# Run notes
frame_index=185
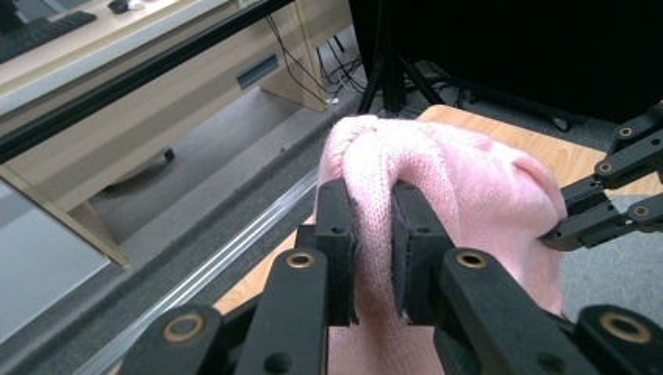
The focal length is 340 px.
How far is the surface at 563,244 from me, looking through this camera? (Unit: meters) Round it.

Roughly 0.2 m from the viewpoint.

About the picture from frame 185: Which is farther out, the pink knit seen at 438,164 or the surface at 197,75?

I think the surface at 197,75.

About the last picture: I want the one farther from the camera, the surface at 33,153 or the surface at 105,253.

The surface at 105,253 lies farther out.

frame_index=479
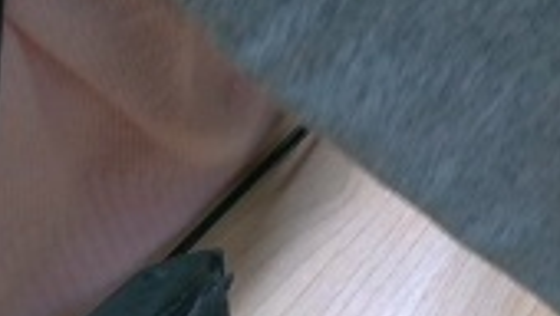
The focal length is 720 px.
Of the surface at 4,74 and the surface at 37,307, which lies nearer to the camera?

It looks like the surface at 4,74 is nearer.

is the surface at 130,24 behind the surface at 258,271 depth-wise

no

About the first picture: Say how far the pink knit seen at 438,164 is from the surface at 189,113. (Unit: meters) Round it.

My estimate is 1.3 m.

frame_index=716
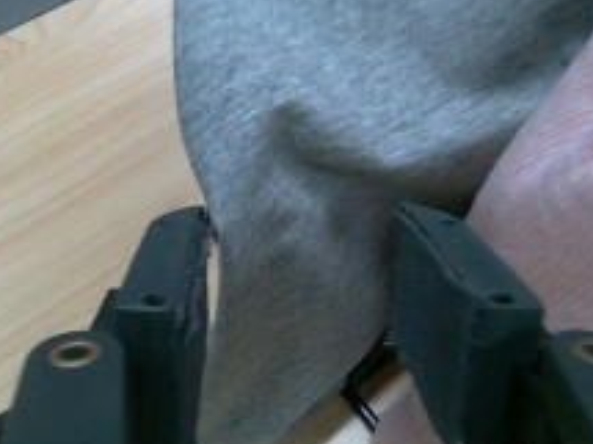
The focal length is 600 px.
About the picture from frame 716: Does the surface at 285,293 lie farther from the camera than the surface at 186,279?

yes

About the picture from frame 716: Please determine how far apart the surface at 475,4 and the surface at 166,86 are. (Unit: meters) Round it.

approx 0.2 m

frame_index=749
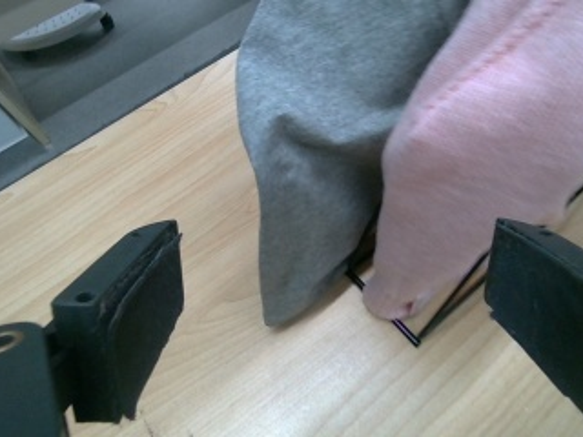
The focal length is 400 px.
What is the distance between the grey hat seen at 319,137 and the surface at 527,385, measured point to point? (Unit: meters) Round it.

Approximately 0.2 m.

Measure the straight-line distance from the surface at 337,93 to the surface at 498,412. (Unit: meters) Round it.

Close to 0.2 m.

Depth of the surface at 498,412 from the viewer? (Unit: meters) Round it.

That's 0.2 m.

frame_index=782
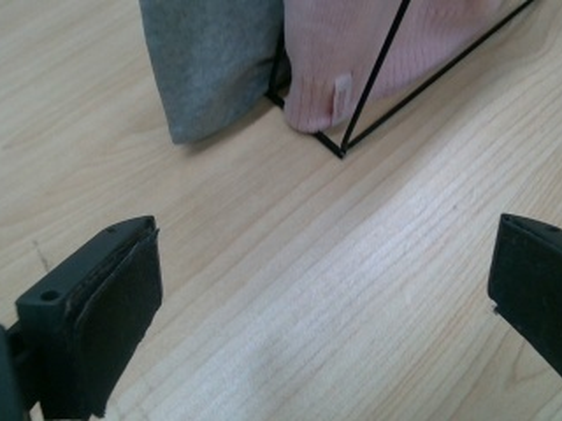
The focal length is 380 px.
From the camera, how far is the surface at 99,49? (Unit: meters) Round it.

Roughly 0.3 m.

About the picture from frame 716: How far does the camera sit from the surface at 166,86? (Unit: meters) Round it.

The surface at 166,86 sits about 0.3 m away.

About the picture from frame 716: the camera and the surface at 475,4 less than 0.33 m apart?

yes

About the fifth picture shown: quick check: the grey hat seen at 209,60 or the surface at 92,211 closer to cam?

The grey hat seen at 209,60 is nearer the lens.

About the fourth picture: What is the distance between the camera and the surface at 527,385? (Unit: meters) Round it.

About 0.2 m.

